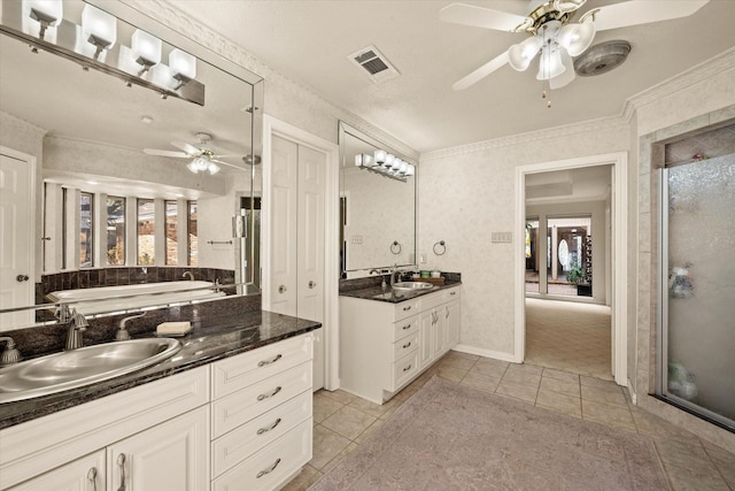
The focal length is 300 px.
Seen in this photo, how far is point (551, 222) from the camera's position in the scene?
8.45 metres

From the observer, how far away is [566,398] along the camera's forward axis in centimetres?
253

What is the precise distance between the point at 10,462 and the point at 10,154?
111 centimetres

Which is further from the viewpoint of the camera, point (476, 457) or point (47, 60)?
point (476, 457)

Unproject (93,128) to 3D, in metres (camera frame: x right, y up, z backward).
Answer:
(-1.27, 0.54, -1.41)

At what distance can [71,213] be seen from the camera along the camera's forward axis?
133 centimetres

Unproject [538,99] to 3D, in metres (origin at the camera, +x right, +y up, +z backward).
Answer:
(1.41, 1.21, -2.50)

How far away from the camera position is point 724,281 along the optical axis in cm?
206

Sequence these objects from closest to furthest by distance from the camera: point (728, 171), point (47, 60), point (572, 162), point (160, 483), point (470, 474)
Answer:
1. point (160, 483)
2. point (47, 60)
3. point (470, 474)
4. point (728, 171)
5. point (572, 162)

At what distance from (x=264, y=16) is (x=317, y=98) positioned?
0.84 m

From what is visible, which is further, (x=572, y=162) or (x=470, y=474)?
(x=572, y=162)

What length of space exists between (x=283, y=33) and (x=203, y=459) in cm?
214

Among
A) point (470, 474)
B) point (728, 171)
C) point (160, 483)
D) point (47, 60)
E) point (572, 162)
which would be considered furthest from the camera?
point (572, 162)

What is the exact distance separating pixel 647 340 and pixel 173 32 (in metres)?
3.78

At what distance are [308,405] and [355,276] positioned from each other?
146cm

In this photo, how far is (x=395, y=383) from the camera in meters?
2.42

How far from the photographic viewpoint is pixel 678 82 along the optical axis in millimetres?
2146

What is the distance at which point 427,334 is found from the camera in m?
2.91

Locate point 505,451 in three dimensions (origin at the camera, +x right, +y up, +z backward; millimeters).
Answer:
(849, -1261, -1856)

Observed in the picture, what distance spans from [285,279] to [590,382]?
2959mm

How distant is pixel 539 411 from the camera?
91.0 inches

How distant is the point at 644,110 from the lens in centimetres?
238

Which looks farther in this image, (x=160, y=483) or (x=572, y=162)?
(x=572, y=162)
